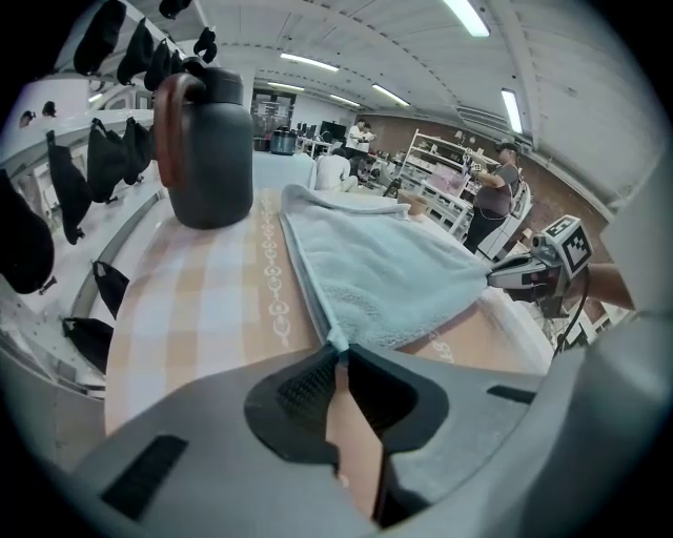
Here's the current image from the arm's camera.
**what is distance of the spot at pixel [436, 265] to the camera**
23.3 centimetres

**I want to know how far the spot at pixel [383, 132] is from the camera.**
431.2 centimetres

**Work out how far the spot at pixel [394, 157] is from the camera's viewpoint.**
432.2 centimetres

**Give me the depth of the spot at pixel [283, 212].**
26.9 centimetres

**Now determine: the spot at pixel [280, 224] or the spot at pixel [245, 272], which is farther from the camera?**
the spot at pixel [280, 224]

